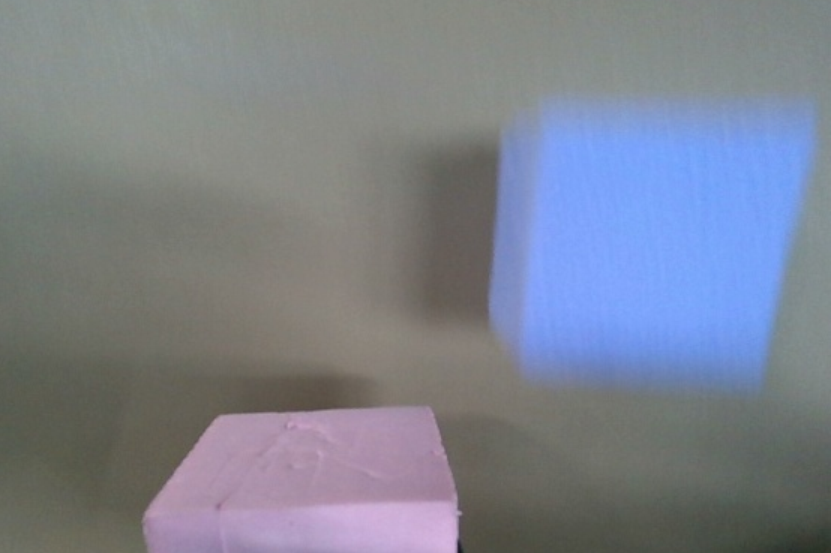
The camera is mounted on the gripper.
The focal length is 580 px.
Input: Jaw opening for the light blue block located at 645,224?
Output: approximately 3.3 in
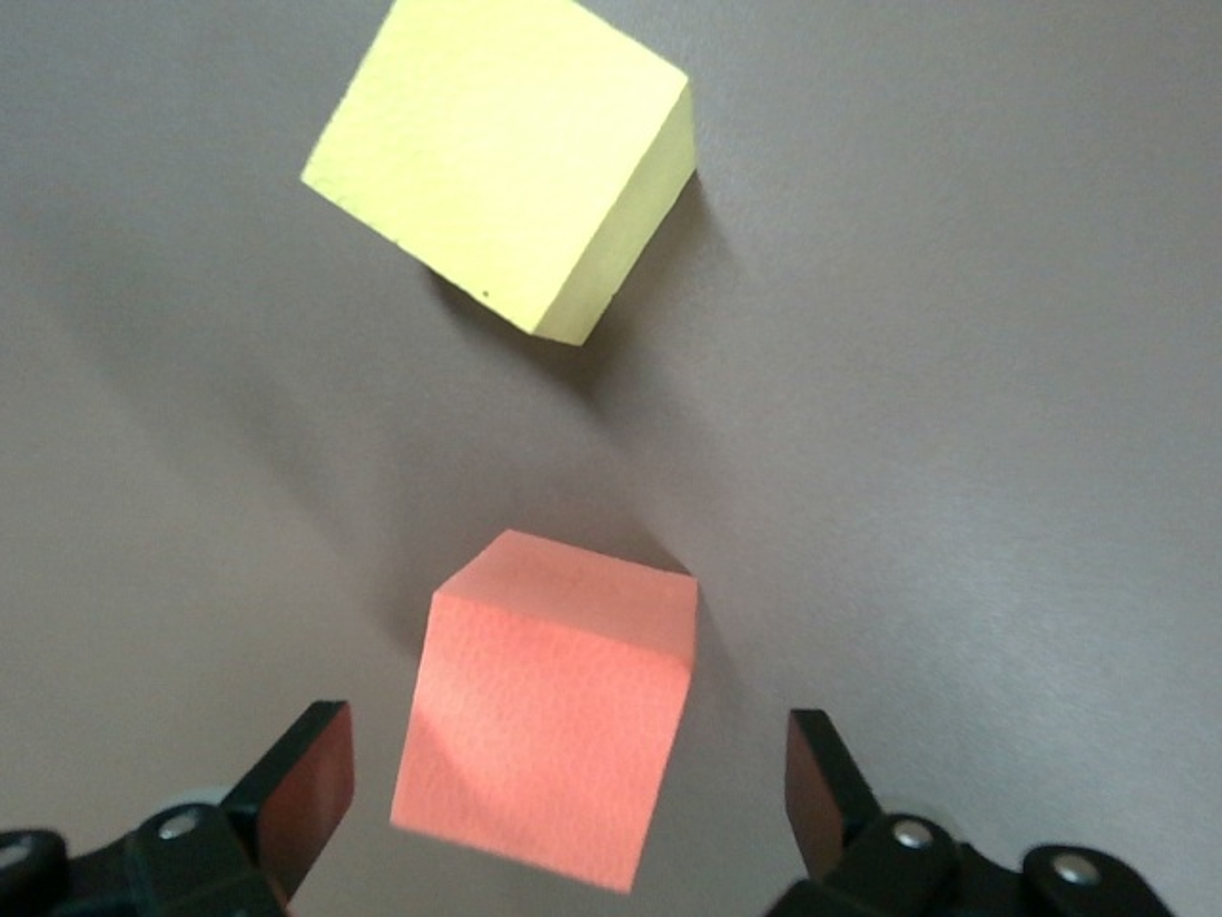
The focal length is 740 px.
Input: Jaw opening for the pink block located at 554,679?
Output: approximately 2.4 in
